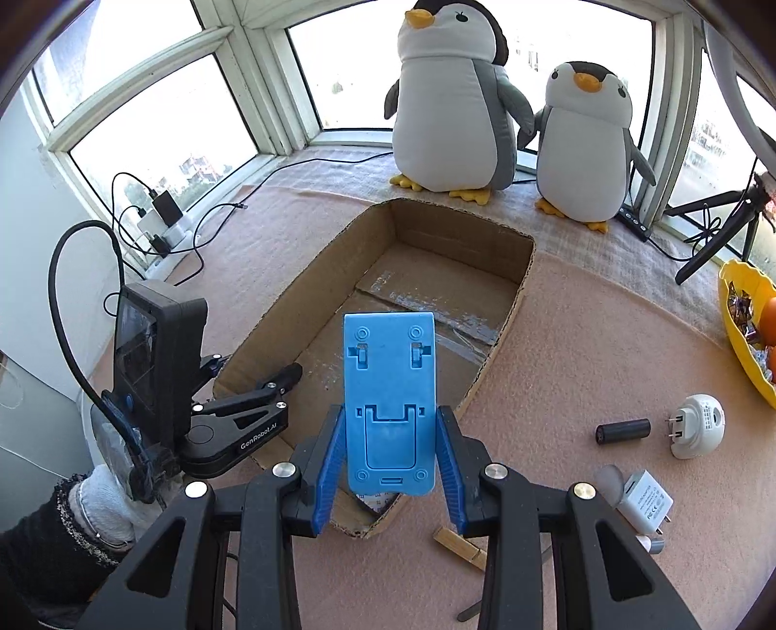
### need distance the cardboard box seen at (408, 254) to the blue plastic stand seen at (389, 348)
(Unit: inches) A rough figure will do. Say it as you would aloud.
Nine inches

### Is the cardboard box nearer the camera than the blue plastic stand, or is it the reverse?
The blue plastic stand

